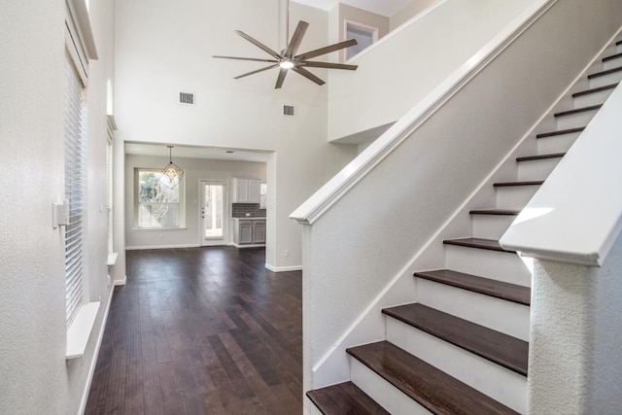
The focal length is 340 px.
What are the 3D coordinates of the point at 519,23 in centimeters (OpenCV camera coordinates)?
(155, -136, 251)

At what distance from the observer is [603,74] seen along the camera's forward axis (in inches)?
109

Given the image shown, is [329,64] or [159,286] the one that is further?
[159,286]

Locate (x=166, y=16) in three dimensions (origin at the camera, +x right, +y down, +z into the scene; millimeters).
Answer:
(-2305, -3058, 5387)

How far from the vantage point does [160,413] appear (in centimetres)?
214

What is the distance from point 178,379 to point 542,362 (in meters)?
2.46

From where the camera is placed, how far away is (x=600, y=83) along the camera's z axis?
110 inches

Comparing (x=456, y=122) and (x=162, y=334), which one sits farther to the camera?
(x=162, y=334)

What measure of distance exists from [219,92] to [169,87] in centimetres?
78

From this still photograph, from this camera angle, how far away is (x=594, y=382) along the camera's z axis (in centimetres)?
85

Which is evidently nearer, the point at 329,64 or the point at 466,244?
the point at 466,244

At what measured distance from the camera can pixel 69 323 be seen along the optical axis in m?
2.02

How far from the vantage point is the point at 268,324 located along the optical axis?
3.69 meters

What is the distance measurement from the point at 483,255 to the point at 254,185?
29.5 ft

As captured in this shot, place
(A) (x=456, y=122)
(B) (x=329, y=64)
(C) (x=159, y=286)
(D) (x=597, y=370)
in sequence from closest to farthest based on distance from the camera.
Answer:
(D) (x=597, y=370) < (A) (x=456, y=122) < (B) (x=329, y=64) < (C) (x=159, y=286)

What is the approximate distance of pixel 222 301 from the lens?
451 cm

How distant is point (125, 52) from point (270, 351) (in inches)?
192

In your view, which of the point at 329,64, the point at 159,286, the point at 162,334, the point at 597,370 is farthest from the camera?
the point at 159,286

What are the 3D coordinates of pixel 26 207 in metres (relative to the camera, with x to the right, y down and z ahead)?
(-0.91, 0.00, 1.08)

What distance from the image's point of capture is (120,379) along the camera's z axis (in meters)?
2.55

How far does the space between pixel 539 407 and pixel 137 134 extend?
226 inches

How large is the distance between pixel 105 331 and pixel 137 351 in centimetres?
70

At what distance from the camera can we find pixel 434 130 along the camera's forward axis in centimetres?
218
